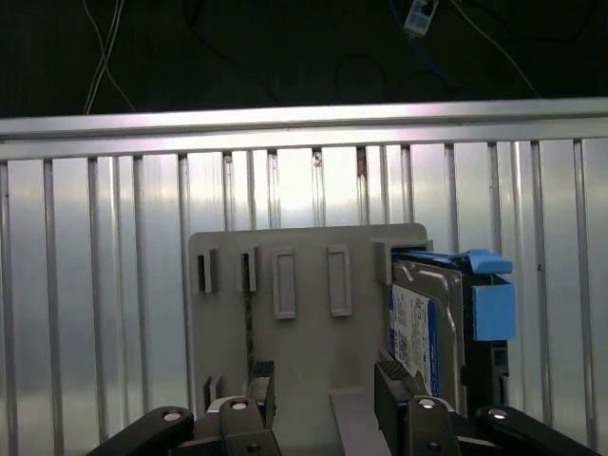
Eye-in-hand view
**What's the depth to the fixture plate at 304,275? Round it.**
Close to 33 cm.

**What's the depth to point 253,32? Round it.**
Close to 118 cm.

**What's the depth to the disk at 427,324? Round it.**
Close to 23 cm.

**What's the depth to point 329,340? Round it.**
Close to 33 cm.

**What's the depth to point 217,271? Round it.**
Close to 33 cm.

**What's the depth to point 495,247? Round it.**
Close to 34 cm.

